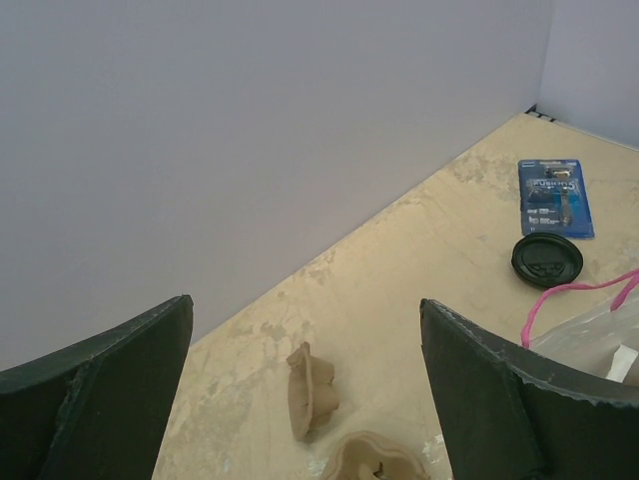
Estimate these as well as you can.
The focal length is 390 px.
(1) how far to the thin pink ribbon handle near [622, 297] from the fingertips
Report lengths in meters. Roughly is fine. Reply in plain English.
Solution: Straight-line range from the fingertips to the thin pink ribbon handle near [622, 297]: 0.24 meters.
